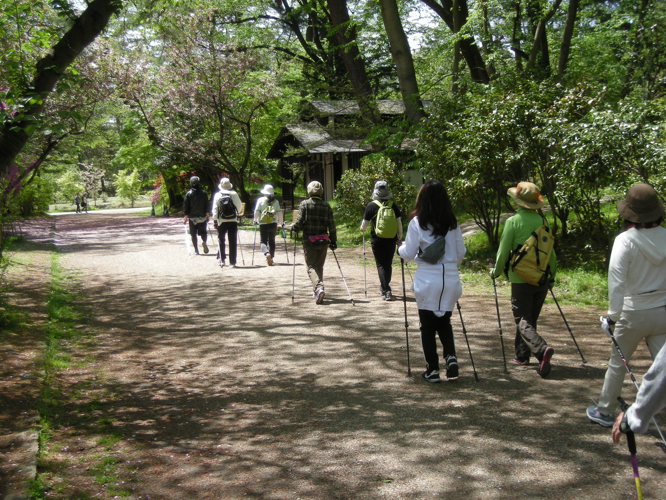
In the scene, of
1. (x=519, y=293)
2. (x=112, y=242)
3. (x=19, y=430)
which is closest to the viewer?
(x=19, y=430)

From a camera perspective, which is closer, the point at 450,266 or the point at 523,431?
the point at 523,431

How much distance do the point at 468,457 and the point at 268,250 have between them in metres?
9.68

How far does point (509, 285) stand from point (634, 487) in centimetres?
656

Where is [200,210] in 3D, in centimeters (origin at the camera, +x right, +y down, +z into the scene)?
(-335, -99, 1448)

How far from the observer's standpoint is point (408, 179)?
16.6 m

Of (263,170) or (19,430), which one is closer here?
(19,430)

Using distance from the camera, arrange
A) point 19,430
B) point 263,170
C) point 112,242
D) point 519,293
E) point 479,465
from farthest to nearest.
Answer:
point 263,170 > point 112,242 > point 519,293 > point 19,430 > point 479,465

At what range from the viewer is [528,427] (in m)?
4.36

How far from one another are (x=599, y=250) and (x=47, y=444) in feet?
30.5

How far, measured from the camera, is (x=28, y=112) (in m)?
5.84

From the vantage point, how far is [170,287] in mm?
10953

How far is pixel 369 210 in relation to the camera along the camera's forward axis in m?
9.18

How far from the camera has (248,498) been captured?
356cm

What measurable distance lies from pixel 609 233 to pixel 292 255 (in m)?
8.03

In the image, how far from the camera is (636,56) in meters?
16.8

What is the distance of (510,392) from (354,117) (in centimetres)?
1514

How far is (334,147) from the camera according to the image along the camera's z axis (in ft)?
86.0

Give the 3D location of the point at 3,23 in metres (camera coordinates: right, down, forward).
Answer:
(-4.34, -2.98, 7.55)

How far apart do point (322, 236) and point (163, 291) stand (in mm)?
3481

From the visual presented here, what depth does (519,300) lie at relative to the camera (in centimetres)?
548

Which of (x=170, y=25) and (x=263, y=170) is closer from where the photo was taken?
(x=170, y=25)

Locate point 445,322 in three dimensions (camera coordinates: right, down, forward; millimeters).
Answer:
(1048, 671, 5336)
